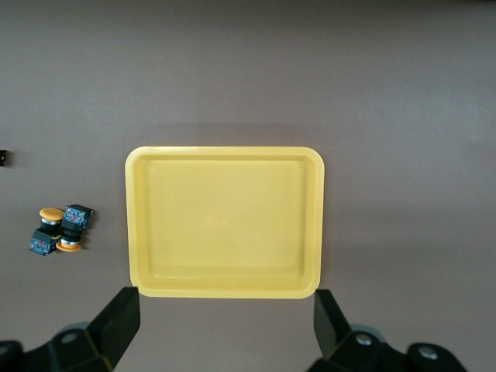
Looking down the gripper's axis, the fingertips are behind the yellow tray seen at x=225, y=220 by 37.2 centimetres.
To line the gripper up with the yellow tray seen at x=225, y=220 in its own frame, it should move 3.0 centimetres left and 4.3 centimetres down.
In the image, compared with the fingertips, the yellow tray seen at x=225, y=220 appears higher.
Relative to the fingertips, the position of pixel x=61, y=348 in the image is lower.
